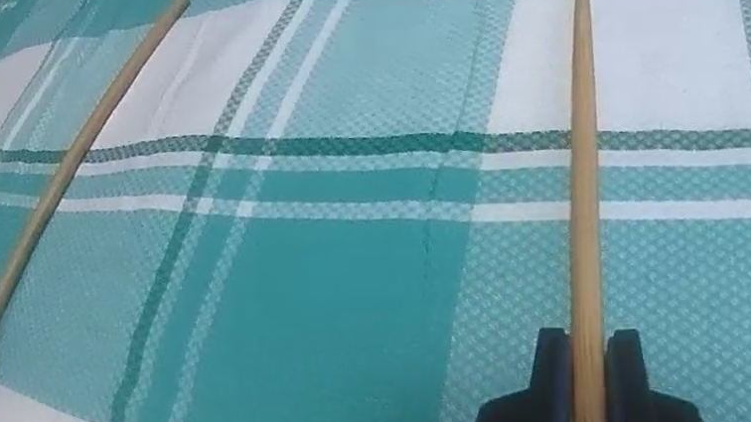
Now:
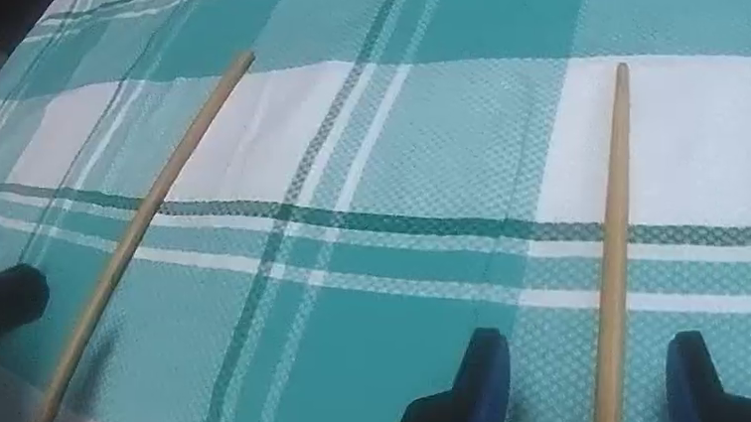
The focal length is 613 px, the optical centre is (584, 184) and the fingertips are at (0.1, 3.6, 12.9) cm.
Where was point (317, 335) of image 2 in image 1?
[245, 270]
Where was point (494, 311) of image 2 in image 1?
[444, 230]
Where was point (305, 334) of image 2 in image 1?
[232, 270]
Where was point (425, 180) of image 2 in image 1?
[366, 100]
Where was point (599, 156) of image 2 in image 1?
[560, 66]
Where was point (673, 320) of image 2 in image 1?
[649, 229]
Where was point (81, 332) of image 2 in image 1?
[0, 294]
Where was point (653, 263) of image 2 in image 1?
[623, 170]
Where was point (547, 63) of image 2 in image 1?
out of view
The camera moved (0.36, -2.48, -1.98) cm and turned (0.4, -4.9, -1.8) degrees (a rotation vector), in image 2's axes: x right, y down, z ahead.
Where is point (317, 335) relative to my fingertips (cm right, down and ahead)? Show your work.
In image 1: (245, 270)
Lens distortion: too large to triangulate
Depth ≈ 17.1 cm
Right of the camera ≈ -8.2 cm
Down from the camera ≈ 4.6 cm
Offset = (right, down, depth) − fingertips = (-8.2, 4.6, 17.1) − (0.1, 3.6, 12.9) = (-8.3, 1.0, 4.2) cm
Between the fingers? no
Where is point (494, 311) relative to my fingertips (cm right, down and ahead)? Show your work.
In image 1: (444, 230)
Lens distortion: small
With the camera's turn undone = (444, 230) rotated by (-0.4, 4.9, 1.8) degrees = (497, 230)
Disparity in y = 230 − 311 = -81 px
Pixels from centre = 230 − 184 = 46 px
Depth = (focal length × move down − pixels from centre × move ahead) / disparity = (613 × (-2.48) − 46 × (-1.98)) / (-81) = (-1520.24 − (-91.08)) / (-81) = -1429.16 / (-81) = 17.6 cm
Right of the camera ≈ -2.7 cm
Down from the camera ≈ 3.8 cm
Offset = (right, down, depth) − fingertips = (-2.7, 3.8, 17.6) − (0.1, 3.6, 12.9) = (-2.8, 0.2, 4.7) cm
Between the fingers? no
